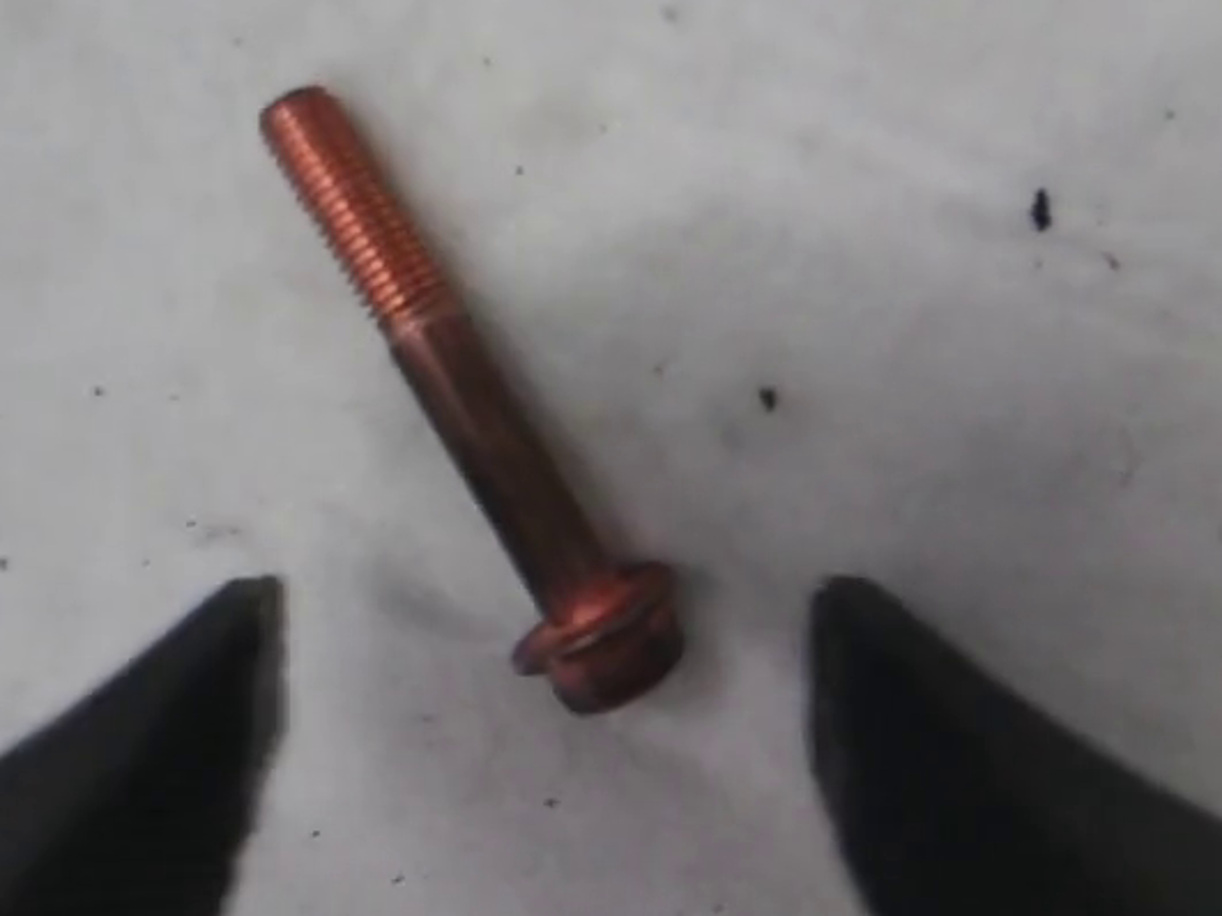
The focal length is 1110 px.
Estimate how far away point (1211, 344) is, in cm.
11.7
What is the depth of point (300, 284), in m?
0.136
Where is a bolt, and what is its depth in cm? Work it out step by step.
Pixel: (468, 403)
Edges: (361, 127), (631, 699)
Size in pixels = √((631 - 361)² + (699 - 127)²) = 633 px
Actual size ≈ 7.4 cm
Distance from the camera = focal length · actual size / size in pixels = 1110 · 7.4 / 633 = 13.0 cm
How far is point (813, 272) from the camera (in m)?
0.123
